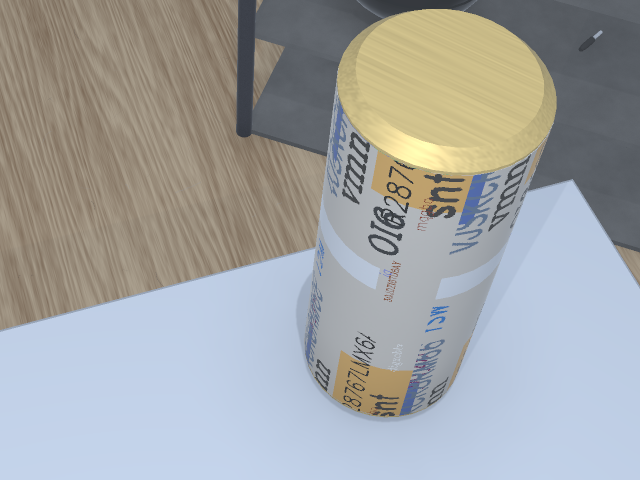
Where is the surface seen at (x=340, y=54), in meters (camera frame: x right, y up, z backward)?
(0.022, 0.203, -1.159)

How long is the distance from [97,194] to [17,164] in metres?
0.106

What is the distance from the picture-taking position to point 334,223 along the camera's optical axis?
279 millimetres

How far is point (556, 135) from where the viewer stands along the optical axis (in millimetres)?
1332

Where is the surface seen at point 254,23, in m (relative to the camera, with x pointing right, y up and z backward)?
(-0.071, 0.236, -1.154)

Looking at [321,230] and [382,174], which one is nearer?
[382,174]

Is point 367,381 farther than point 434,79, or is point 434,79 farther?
point 367,381

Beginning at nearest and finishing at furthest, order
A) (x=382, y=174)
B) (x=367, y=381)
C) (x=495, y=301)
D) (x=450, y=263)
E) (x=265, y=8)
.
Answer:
(x=382, y=174)
(x=450, y=263)
(x=367, y=381)
(x=495, y=301)
(x=265, y=8)

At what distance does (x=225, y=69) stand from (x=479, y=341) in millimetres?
1046

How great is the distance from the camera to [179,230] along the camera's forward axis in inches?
47.79

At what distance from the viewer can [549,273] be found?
15.12 inches

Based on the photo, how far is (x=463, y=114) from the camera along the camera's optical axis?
24.4 cm

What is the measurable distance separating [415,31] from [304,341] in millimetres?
130

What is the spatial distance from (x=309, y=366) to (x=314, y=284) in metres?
0.043

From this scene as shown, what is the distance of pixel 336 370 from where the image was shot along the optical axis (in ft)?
1.080

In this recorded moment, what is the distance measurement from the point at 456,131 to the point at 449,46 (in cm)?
2.7

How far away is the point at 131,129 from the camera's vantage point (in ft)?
4.249

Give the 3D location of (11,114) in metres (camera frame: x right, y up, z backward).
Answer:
(-0.377, 0.153, -1.294)

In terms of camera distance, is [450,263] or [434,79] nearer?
[434,79]

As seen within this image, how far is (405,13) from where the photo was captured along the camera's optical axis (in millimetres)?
262

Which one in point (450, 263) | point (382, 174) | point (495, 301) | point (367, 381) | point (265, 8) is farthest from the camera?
point (265, 8)

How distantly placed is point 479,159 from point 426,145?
0.012 meters

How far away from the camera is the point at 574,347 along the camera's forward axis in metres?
0.367
